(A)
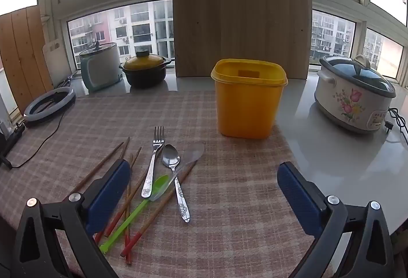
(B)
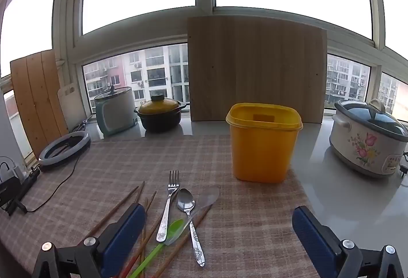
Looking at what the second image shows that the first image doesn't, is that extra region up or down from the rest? Up.
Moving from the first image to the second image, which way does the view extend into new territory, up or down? Up.
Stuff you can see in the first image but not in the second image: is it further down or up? Down.
